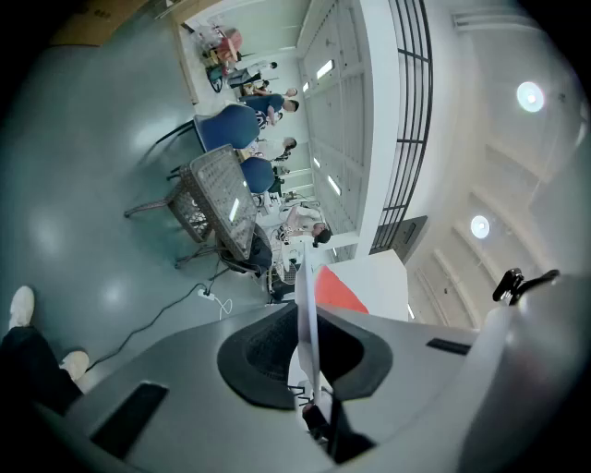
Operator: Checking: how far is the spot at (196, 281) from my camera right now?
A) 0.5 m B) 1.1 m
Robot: B) 1.1 m
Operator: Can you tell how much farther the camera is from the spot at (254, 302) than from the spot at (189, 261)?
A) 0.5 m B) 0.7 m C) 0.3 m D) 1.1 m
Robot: D) 1.1 m
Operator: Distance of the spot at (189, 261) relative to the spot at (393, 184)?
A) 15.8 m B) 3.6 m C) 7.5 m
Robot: B) 3.6 m
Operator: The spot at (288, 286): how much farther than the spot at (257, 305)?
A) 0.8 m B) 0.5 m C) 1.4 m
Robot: A) 0.8 m
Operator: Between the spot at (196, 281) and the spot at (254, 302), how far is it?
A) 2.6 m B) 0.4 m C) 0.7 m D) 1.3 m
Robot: D) 1.3 m
